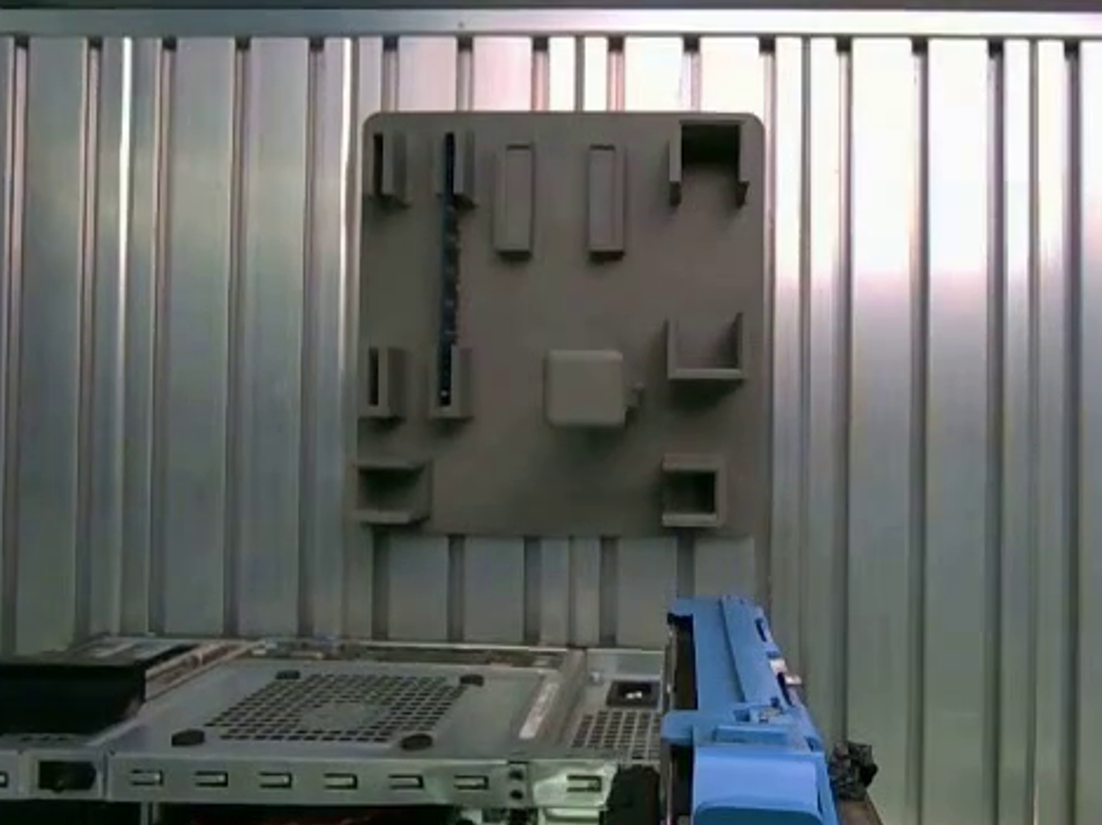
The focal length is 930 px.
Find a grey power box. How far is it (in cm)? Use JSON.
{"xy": [567, 360], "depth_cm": 33.8}
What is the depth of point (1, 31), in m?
0.489
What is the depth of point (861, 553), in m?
0.479
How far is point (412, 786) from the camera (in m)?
0.310
